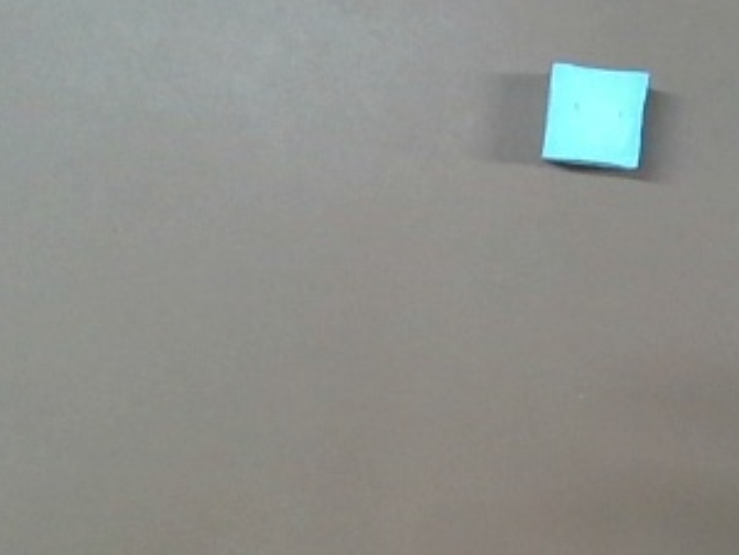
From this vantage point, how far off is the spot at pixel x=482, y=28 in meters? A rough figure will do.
0.66 meters

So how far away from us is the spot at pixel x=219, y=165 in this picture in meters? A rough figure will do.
0.70 meters

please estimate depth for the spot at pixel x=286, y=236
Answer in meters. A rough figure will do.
0.69 meters

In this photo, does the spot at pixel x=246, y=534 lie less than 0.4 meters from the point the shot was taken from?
No

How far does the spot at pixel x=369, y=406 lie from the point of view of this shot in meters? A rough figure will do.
0.70 meters

